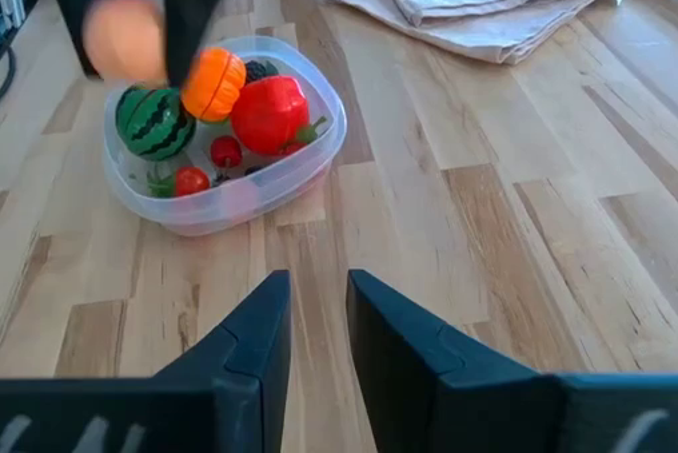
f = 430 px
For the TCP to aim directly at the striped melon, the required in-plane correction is 10.2 cm to the left and 1.1 cm up.
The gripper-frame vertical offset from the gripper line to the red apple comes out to 1.8 cm up.
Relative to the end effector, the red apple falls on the left.
